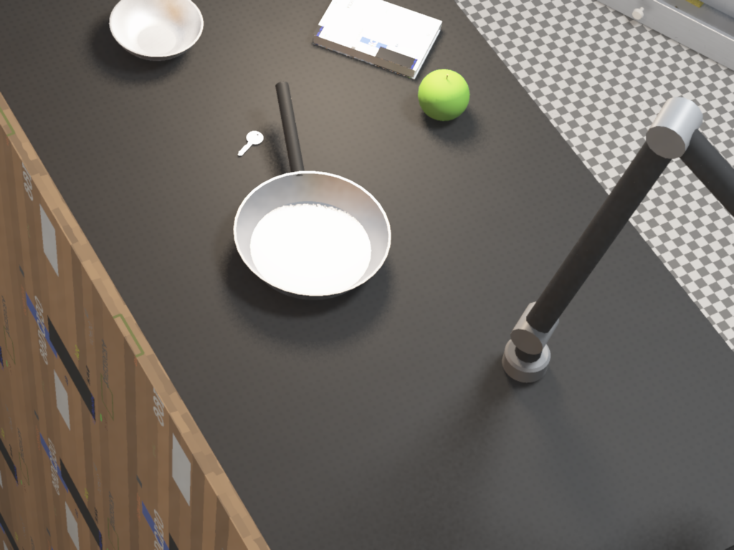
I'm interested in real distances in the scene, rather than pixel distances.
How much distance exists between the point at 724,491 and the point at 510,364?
0.358 meters

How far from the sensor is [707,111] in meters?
4.349

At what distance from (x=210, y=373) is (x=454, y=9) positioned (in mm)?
866

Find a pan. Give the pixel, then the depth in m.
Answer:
(310, 226), 2.862 m

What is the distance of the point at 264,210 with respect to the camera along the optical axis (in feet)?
9.395

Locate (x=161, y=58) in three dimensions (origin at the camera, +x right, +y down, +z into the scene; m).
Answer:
(-0.335, -0.354, 2.999)

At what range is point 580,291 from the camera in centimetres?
283.9

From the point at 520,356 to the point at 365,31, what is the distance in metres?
0.698

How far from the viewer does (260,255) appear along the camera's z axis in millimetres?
2820

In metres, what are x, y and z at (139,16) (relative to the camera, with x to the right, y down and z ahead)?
(-0.382, -0.434, 3.083)

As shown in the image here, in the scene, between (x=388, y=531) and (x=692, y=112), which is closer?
(x=692, y=112)

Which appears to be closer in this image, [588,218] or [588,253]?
[588,253]

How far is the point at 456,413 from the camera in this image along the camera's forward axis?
268.5 cm

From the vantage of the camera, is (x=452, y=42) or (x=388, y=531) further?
(x=452, y=42)

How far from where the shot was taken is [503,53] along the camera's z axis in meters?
4.403

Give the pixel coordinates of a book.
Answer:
(378, 34)

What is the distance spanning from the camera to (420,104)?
2.997 metres

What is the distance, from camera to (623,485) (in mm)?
2637

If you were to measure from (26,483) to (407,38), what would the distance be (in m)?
0.968
